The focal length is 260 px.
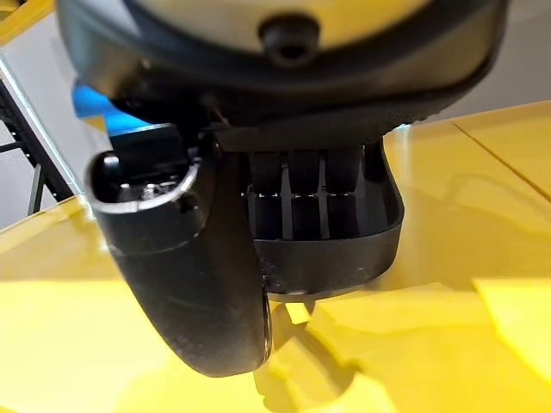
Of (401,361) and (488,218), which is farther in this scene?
(488,218)

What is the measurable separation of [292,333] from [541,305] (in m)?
0.109

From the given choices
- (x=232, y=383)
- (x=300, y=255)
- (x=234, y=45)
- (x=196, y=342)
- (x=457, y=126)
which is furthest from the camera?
(x=457, y=126)

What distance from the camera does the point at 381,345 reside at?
115 millimetres

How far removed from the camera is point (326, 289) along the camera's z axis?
10.2 cm

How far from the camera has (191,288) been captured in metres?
0.061

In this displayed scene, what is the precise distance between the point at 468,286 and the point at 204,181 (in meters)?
0.137

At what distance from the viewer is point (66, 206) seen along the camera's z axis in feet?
2.151

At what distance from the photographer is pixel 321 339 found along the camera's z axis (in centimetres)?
12.3

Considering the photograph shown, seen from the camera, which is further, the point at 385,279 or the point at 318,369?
the point at 385,279

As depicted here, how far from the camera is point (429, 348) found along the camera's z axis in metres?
0.108

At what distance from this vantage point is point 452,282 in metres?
0.130

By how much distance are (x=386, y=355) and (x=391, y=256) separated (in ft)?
0.138

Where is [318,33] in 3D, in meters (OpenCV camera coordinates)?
(0.007, -0.028, 0.041)

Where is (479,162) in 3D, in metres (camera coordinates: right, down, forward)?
(0.181, -0.047, 0.231)

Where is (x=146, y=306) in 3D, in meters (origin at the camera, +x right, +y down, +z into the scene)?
(-0.032, 0.023, 0.064)

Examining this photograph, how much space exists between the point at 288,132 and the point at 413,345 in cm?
10.6

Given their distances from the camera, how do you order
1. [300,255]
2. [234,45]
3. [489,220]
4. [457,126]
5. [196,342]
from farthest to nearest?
[457,126]
[489,220]
[300,255]
[196,342]
[234,45]

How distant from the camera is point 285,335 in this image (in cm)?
12.9

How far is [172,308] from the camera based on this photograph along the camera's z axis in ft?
0.209

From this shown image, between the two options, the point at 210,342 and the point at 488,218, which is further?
the point at 488,218

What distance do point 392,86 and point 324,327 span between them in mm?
111

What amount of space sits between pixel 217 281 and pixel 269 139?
37 mm
